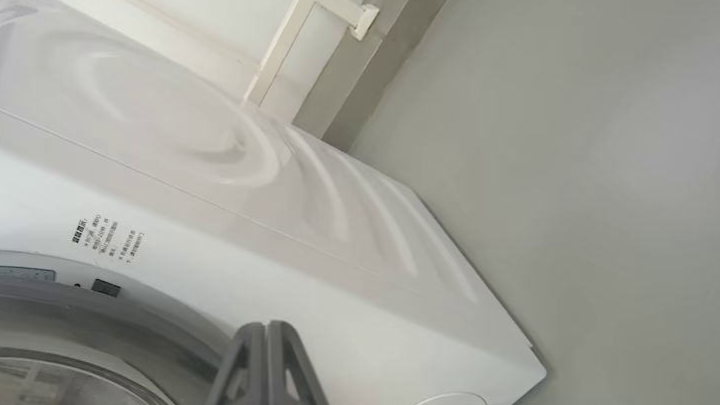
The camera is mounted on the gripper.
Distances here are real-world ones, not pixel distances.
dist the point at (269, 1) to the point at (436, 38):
372 millimetres.
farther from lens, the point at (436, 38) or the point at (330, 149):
The point at (436, 38).
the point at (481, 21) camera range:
951 millimetres.
